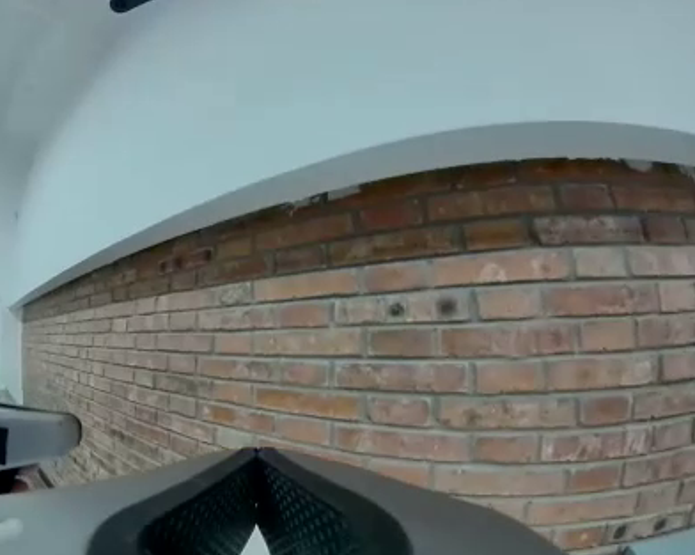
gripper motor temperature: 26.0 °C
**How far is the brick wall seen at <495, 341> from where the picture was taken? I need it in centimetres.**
~42.1 centimetres.

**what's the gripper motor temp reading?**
The gripper motor reads 26.0 °C.

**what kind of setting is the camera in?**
It's close to a wall that's brick below and plain and pale above.

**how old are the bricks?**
Can't tell from the photo.

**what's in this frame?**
A wide-angle wrist view of a reddish-brown brick wall with a plain pale surface above it and dark gripper fingers at the bottom edge.

